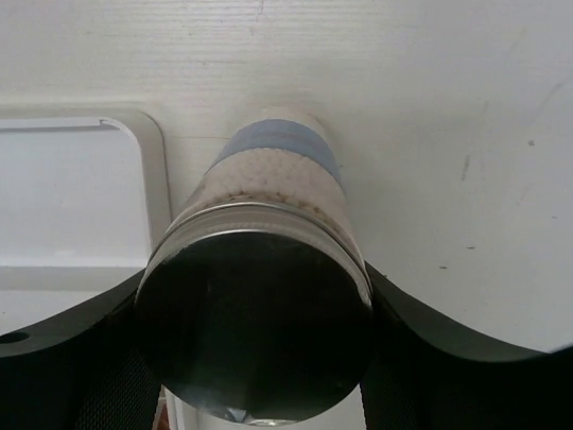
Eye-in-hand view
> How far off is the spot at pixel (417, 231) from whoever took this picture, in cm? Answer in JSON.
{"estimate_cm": 27.1}
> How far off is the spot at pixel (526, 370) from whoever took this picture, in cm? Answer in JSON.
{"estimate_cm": 4.4}
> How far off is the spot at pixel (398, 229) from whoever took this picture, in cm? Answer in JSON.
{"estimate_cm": 27.1}
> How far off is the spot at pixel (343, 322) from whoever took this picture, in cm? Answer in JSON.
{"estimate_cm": 9.7}
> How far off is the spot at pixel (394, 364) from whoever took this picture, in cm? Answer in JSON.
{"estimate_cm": 8.8}
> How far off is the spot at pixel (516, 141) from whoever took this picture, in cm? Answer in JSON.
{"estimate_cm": 24.9}
